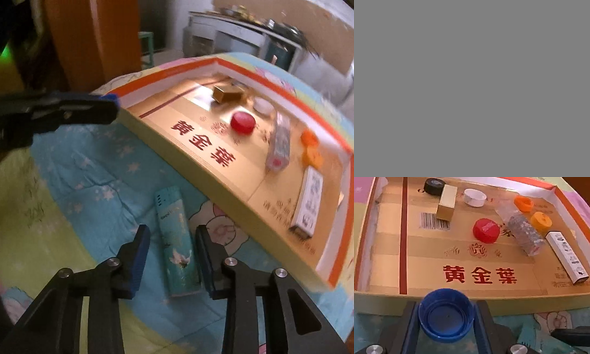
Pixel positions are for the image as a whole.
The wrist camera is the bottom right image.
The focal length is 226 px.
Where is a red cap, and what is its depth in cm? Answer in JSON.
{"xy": [486, 231], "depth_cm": 24.2}
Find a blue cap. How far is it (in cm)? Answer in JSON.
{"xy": [446, 323], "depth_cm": 12.4}
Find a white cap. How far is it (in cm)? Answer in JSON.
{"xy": [474, 196], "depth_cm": 28.7}
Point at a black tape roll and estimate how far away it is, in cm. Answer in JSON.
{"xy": [434, 186], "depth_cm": 28.6}
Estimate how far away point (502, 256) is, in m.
0.24
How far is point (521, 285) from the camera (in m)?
0.22
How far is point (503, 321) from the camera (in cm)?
18.6
